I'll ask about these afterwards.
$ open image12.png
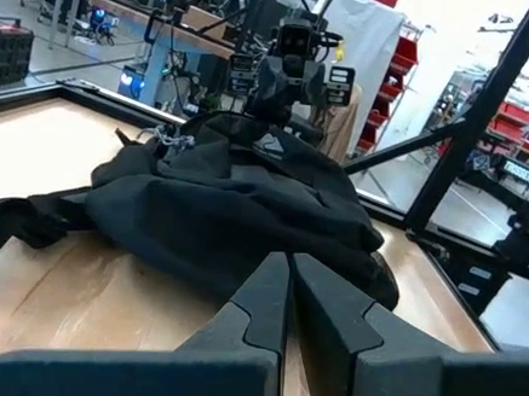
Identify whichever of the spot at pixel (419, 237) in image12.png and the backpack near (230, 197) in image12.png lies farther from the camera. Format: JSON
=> {"result": "spot at pixel (419, 237) in image12.png"}
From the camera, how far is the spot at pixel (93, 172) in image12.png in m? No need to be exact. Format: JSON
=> {"result_m": 0.37}
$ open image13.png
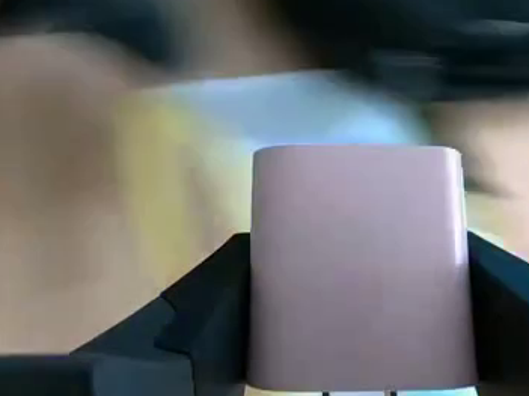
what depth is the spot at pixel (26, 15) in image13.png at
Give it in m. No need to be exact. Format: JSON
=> {"result_m": 0.24}
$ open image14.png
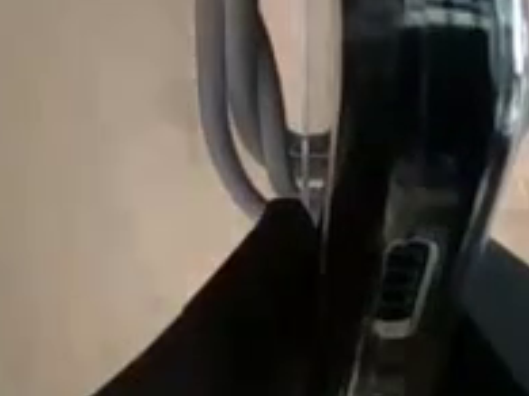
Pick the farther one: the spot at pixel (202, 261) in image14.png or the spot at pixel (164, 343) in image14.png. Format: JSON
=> {"result": "spot at pixel (202, 261) in image14.png"}
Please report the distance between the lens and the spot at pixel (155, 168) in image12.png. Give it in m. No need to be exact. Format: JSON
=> {"result_m": 0.40}
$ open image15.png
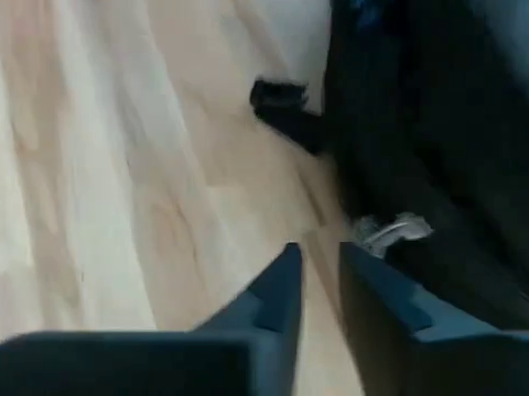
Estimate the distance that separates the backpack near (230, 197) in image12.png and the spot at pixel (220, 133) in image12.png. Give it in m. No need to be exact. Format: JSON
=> {"result_m": 0.33}
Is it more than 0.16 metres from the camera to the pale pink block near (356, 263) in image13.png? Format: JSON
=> {"result": false}
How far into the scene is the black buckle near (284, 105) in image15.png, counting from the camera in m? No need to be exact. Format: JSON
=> {"result_m": 0.25}
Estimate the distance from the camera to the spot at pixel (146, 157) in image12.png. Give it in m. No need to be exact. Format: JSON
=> {"result_m": 0.41}
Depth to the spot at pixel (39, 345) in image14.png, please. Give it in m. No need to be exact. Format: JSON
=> {"result_m": 0.20}
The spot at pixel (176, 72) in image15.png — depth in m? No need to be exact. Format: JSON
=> {"result_m": 0.24}
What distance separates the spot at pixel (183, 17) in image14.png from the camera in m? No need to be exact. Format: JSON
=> {"result_m": 0.22}
